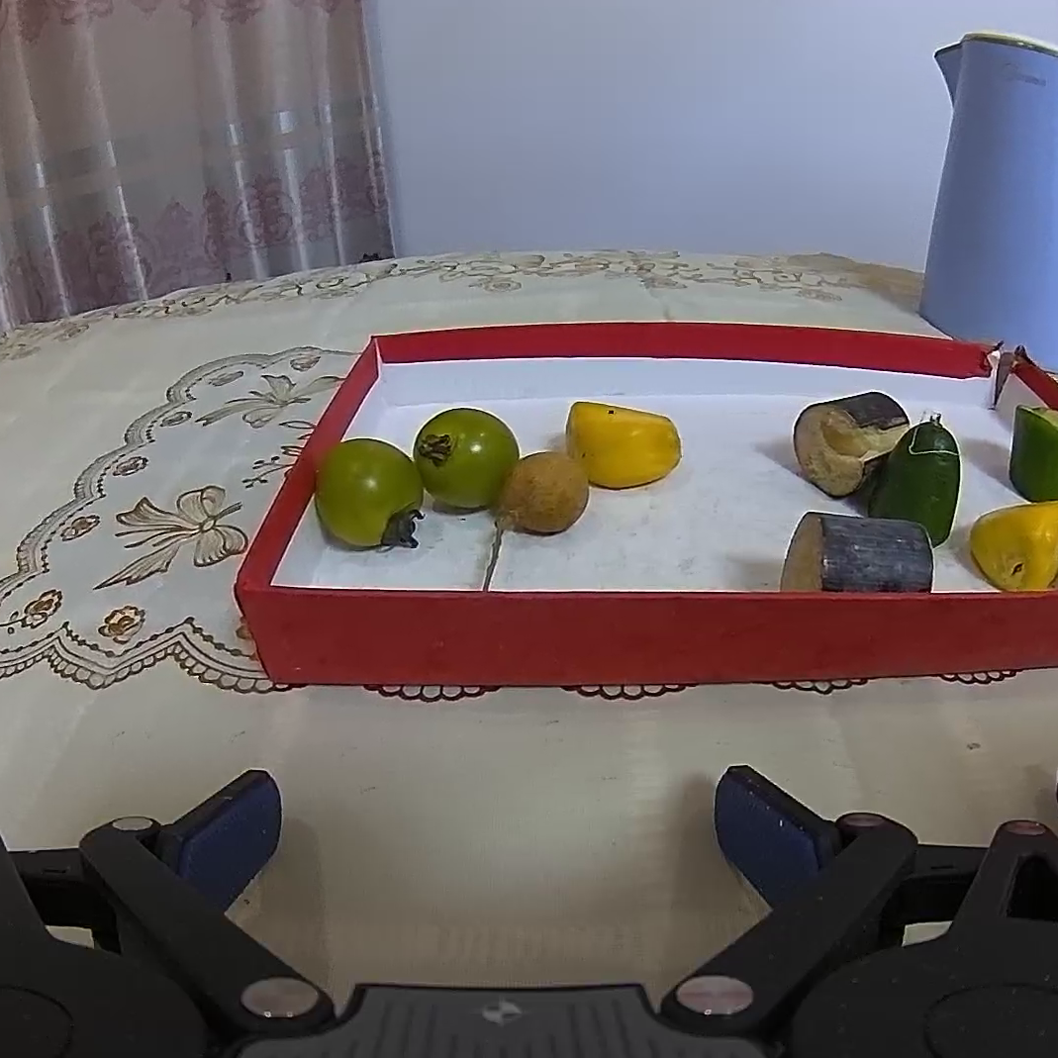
Query: What's the span of the yellow wedge-shaped fruit at (624, 445) along its longest direction?
Result: 4.1 centimeters
Query: How wide is the yellow wedge-shaped fruit at (624, 445), for grasping purposes?
Result: 2.9 centimeters
Query: Planning a pinch grasp: is the small brown fruit at (546, 486) narrower than the 4.3 centimeters finger gap?
Result: Yes
Query: In terms of distance to the camera, which is greater: the blue kettle or the yellow wedge-shaped fruit at (624, 445)?
Result: The blue kettle
